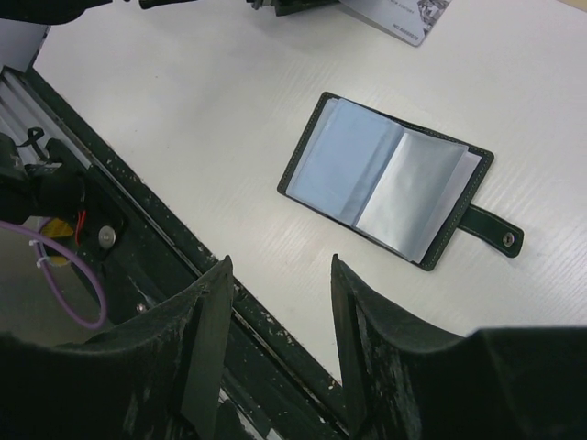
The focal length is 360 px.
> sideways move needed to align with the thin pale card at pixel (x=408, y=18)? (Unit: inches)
Right by 4.2 inches
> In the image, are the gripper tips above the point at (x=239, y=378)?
Yes
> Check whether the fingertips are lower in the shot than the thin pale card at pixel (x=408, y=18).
Yes
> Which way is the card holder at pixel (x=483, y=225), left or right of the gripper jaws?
Right
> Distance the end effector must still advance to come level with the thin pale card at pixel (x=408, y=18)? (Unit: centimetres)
25.3 centimetres
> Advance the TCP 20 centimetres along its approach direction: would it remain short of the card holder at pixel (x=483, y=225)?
No
